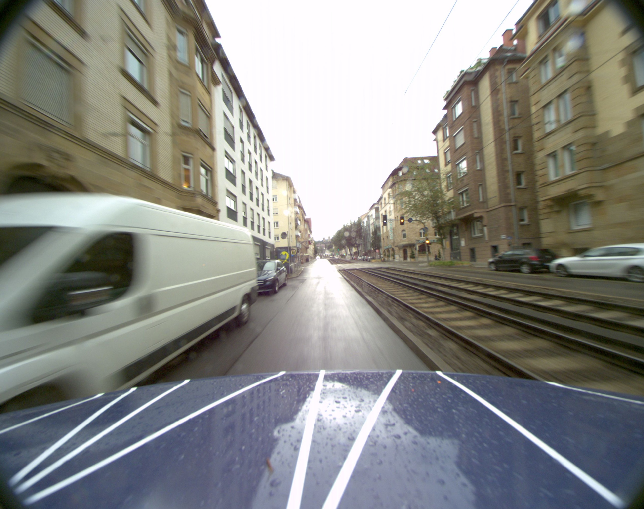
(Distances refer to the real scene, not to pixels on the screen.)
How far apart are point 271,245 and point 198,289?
26.2m

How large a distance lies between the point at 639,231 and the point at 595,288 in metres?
5.55

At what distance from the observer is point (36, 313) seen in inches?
64.3

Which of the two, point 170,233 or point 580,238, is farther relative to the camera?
point 580,238

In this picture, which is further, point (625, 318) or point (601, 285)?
point (601, 285)

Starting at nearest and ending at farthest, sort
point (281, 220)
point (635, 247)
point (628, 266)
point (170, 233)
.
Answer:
point (170, 233), point (628, 266), point (635, 247), point (281, 220)

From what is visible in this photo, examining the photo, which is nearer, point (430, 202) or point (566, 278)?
point (566, 278)

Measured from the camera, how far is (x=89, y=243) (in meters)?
2.13

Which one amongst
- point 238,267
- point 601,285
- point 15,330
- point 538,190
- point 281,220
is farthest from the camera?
point 281,220

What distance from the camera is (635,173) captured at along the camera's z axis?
454 inches

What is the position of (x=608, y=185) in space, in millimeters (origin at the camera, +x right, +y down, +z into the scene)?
(15973, -4001, 12684)

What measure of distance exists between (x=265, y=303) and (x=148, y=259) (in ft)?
20.9

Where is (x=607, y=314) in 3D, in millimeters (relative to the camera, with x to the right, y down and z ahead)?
(7370, 1494, 5872)

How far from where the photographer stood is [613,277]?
8.92m

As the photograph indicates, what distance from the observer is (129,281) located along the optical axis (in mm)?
2424

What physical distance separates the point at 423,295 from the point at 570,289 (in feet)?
20.0

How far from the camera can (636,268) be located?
27.1ft

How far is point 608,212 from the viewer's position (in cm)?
1273

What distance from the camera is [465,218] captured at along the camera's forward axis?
24.0 meters

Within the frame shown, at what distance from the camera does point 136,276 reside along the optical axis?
252 centimetres

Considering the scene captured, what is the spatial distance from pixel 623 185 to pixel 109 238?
20893 mm

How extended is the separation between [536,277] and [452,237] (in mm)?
15952

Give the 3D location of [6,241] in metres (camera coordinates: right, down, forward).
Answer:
(-2.75, -0.14, 1.96)
